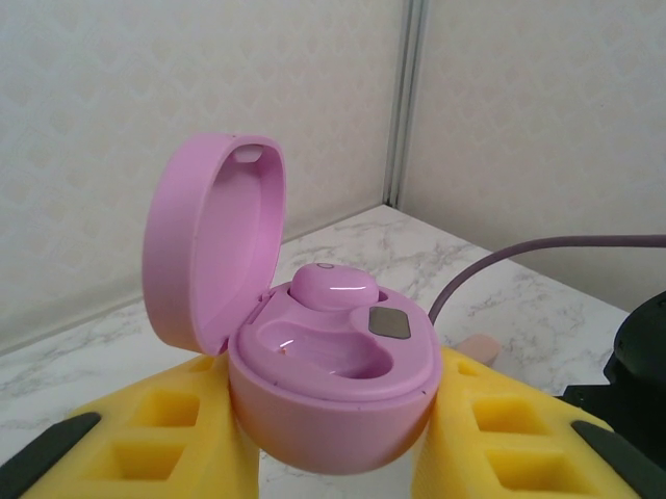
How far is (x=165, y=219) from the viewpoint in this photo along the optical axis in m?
0.069

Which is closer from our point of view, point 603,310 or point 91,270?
point 91,270

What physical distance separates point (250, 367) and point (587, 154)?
0.750 metres

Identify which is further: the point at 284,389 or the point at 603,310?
the point at 603,310

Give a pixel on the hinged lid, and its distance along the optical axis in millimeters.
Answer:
(208, 250), 93 millimeters

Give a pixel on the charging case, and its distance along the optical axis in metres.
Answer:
(333, 395), 0.065 metres

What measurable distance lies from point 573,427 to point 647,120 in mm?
707

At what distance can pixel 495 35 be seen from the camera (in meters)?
0.701

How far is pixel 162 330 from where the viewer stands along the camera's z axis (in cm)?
7.6

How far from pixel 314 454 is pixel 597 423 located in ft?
0.153

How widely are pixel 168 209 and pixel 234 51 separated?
0.583 meters

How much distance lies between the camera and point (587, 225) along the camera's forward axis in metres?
0.692

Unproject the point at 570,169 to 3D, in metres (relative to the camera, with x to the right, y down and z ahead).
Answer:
(0.408, -0.134, 0.684)

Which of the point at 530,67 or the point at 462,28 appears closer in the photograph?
the point at 530,67

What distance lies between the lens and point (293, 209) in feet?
2.602

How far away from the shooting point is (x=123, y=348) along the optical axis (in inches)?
20.36

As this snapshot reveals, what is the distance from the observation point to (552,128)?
2.249 ft

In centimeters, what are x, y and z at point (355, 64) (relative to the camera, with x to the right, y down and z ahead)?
(4.5, -33.9, 74.5)

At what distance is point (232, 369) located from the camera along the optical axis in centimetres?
7.5
